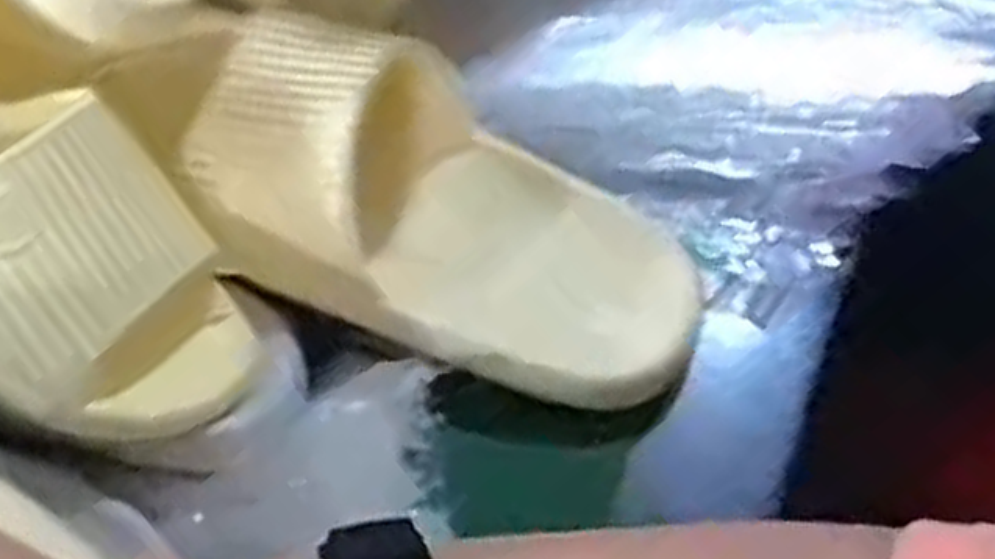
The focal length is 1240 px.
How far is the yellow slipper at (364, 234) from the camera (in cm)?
48.5
